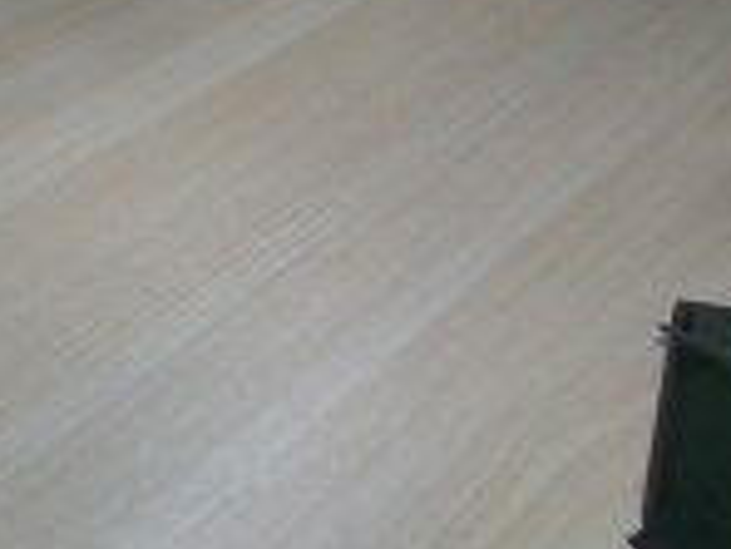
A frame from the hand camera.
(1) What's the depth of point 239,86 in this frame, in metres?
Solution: 0.256 metres
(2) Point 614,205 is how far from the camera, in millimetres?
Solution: 244 millimetres
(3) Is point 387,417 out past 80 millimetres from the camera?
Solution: yes
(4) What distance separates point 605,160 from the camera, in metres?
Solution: 0.255 metres
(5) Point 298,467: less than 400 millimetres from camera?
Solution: yes
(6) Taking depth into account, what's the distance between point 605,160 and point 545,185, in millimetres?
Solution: 18 millimetres
